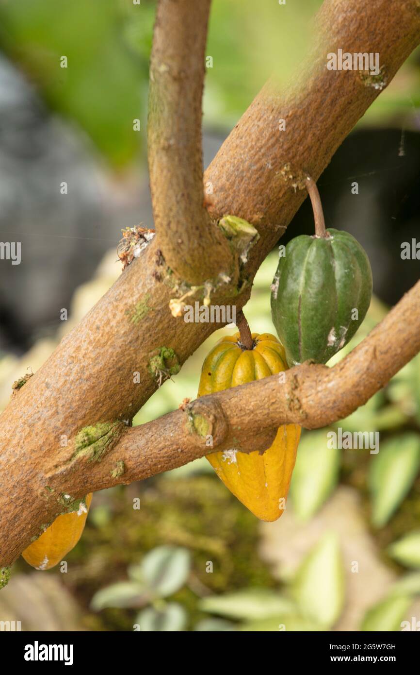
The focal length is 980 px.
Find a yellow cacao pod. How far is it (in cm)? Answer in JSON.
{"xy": [276, 458], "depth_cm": 72.5}
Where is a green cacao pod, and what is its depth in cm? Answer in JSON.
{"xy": [319, 295], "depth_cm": 68.0}
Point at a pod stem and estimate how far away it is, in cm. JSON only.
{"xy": [316, 208], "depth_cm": 69.2}
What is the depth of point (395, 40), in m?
0.643
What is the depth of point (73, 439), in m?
0.686
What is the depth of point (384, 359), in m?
0.601
